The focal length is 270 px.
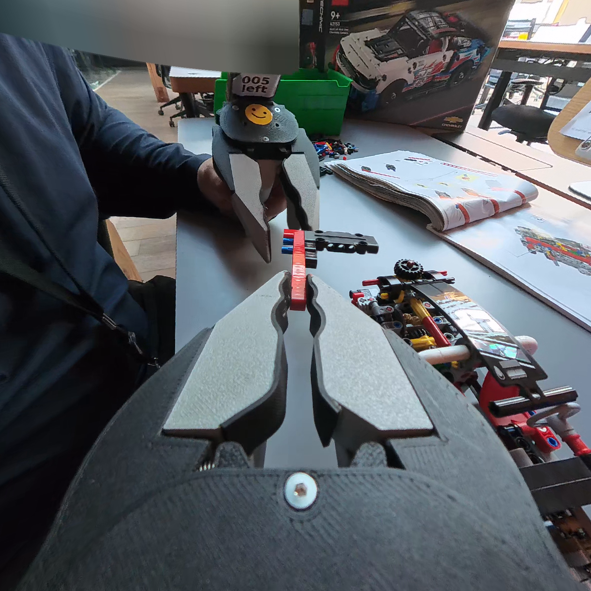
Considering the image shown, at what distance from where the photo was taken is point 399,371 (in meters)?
0.078

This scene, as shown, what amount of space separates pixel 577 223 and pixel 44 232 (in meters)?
0.591

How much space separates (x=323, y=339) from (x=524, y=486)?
0.188 feet

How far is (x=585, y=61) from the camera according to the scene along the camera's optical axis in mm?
1381

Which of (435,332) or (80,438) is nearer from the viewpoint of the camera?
(435,332)

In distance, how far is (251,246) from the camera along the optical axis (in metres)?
0.322

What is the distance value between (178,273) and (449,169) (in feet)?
1.533

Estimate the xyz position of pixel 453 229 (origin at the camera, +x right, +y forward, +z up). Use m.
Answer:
(0.202, 0.347, 0.084)

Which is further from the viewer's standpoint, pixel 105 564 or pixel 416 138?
pixel 416 138

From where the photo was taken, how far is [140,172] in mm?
355

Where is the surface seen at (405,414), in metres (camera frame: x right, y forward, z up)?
(0.027, 0.066, -0.030)

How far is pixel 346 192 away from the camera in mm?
430

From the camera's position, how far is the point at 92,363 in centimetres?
23.7

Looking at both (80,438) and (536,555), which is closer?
(536,555)

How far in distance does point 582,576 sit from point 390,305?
153 mm

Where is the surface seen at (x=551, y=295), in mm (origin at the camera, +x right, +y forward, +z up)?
(247, 259, 0)

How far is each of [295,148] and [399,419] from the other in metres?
0.262

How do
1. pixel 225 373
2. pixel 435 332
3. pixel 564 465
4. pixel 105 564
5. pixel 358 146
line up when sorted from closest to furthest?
pixel 105 564, pixel 225 373, pixel 564 465, pixel 435 332, pixel 358 146

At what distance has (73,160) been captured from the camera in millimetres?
257

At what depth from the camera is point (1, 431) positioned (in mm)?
180

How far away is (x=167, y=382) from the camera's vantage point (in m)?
0.075

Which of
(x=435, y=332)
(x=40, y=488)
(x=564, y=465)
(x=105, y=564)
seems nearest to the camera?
(x=105, y=564)

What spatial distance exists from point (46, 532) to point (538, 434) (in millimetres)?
357
